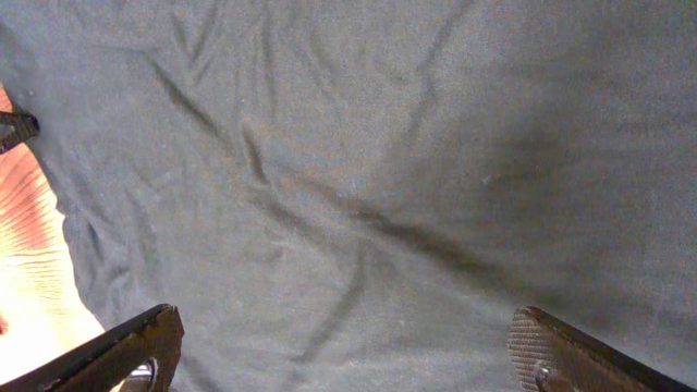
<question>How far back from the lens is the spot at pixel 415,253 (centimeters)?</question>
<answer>20.8 cm.</answer>
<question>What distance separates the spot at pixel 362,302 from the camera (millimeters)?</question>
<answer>It's roughly 234 mm from the lens.</answer>
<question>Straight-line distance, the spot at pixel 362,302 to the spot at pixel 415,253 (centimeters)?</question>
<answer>5.4 cm or so.</answer>
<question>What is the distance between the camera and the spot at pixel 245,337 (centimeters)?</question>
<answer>Close to 28.9 cm.</answer>
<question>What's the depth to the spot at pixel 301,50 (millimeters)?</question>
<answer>It's roughly 200 mm from the lens.</answer>
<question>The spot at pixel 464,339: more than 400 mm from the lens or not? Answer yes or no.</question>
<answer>No</answer>
